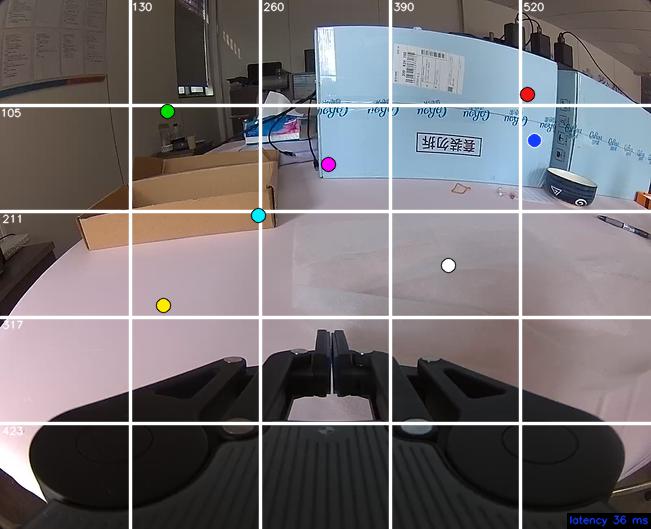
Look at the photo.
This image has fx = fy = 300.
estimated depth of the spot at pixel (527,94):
42 cm.
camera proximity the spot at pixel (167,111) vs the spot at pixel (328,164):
The spot at pixel (328,164).
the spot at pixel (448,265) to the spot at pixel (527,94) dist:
44 cm.
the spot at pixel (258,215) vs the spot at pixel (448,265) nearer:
The spot at pixel (448,265).
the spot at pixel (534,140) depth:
46 cm.
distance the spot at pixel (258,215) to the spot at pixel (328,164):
23 cm.
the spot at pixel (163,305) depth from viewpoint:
23 cm.
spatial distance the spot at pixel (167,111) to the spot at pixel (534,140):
287 cm.
